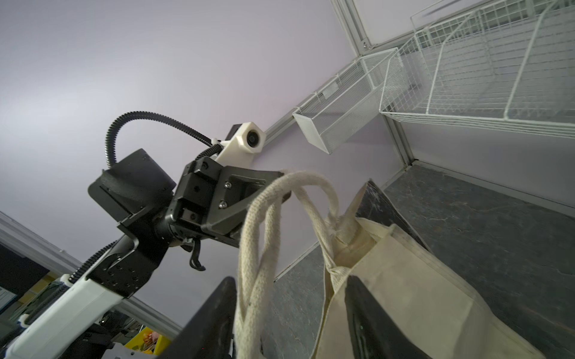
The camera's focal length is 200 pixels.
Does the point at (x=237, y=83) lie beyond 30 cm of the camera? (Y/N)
Y

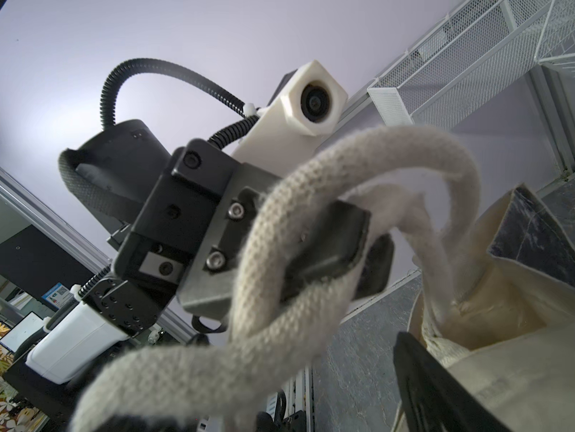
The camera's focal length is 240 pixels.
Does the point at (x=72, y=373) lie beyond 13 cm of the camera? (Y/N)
Y

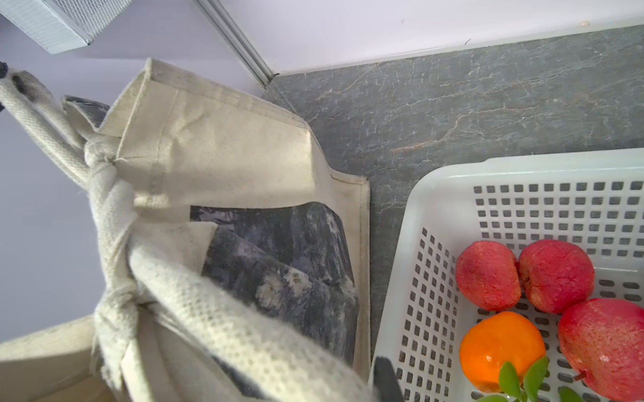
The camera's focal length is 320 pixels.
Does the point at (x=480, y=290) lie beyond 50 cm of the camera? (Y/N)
N

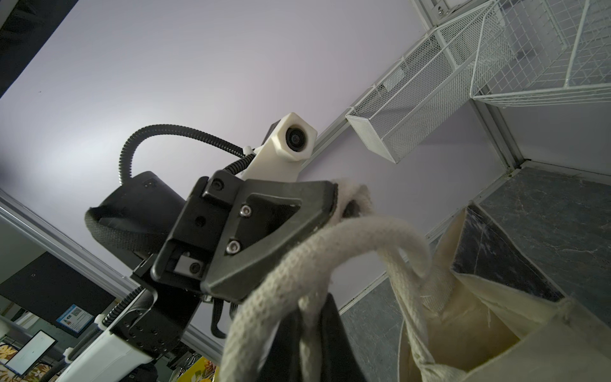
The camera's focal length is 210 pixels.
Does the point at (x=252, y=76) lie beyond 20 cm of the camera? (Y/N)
Y

